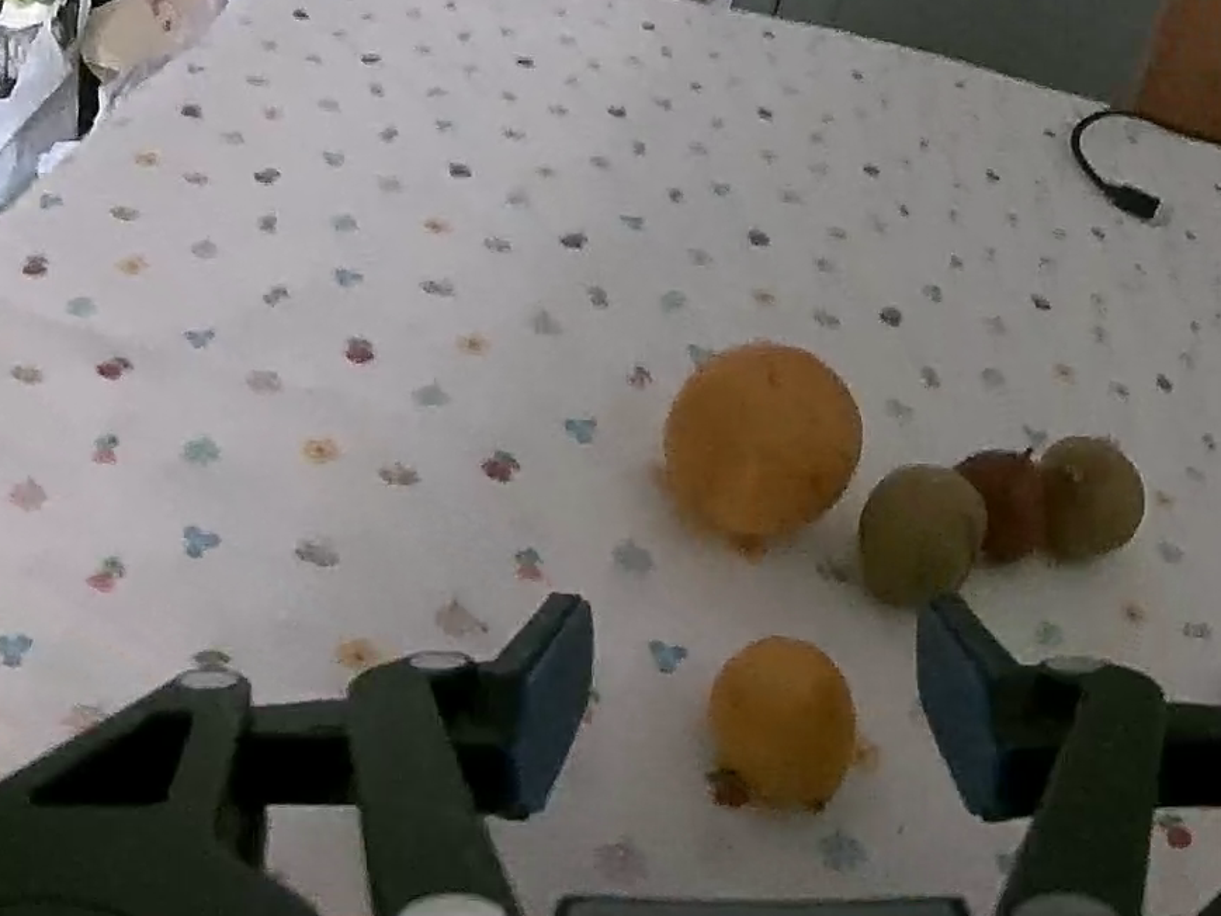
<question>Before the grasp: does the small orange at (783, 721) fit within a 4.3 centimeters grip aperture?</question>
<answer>yes</answer>
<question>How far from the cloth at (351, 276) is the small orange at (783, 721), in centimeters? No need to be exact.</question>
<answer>roughly 15 centimeters</answer>
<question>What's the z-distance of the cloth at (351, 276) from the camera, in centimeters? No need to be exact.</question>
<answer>24 centimeters.</answer>
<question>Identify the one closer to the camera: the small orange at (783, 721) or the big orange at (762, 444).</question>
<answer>It looks like the small orange is nearer.</answer>
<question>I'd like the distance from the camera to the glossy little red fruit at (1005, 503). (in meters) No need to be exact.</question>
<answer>0.22 meters from the camera.</answer>
